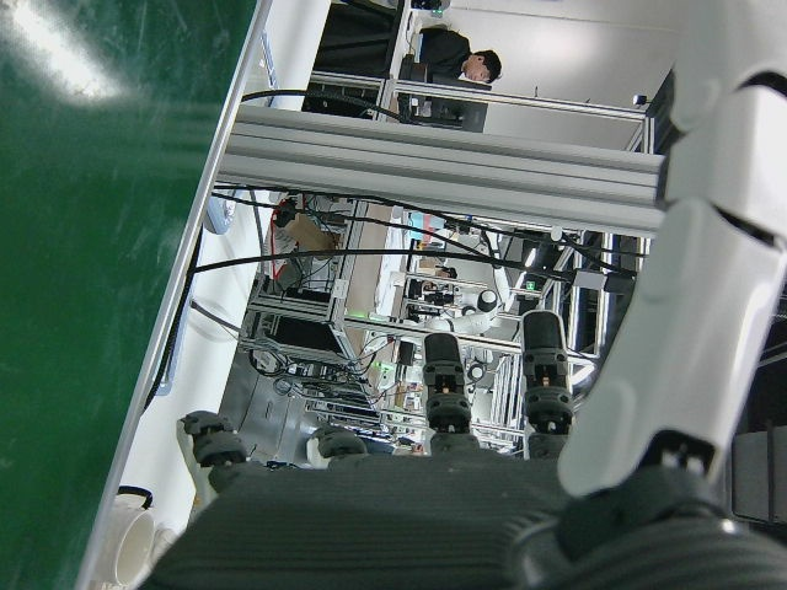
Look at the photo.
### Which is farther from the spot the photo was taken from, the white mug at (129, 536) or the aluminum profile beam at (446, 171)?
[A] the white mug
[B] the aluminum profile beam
A

